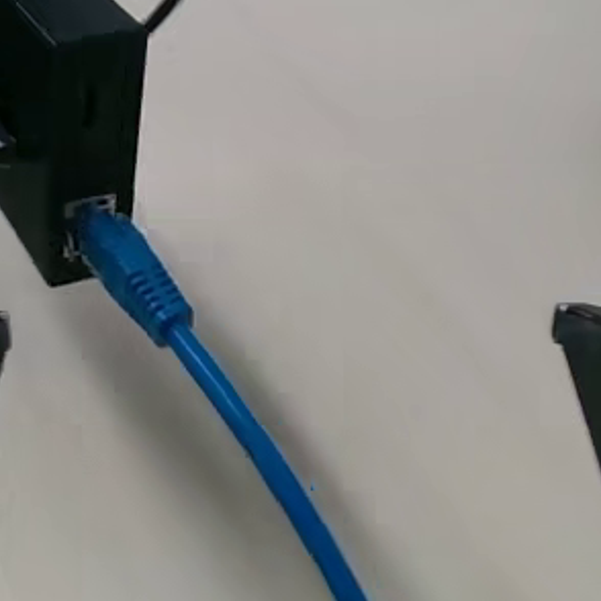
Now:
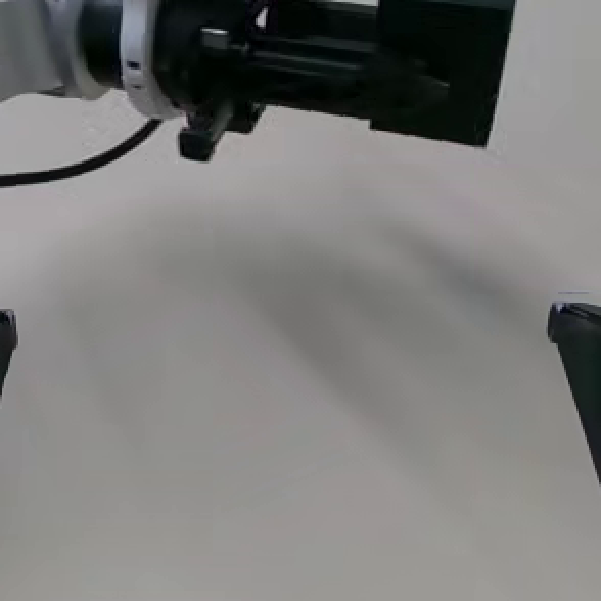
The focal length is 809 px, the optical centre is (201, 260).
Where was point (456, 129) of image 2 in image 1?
moved
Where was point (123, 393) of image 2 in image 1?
out of view
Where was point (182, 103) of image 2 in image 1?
moved
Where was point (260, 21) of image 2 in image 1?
moved
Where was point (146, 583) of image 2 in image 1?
out of view
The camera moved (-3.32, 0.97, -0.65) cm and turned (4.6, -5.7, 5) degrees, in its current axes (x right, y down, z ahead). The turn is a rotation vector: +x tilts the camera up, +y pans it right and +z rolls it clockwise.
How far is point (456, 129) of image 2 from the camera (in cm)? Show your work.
In image 1: it moved, so can't triangulate
Depth ≈ 27.7 cm
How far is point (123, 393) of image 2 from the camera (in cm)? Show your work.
In image 1: out of view, so can't triangulate
Depth ≈ 39.2 cm
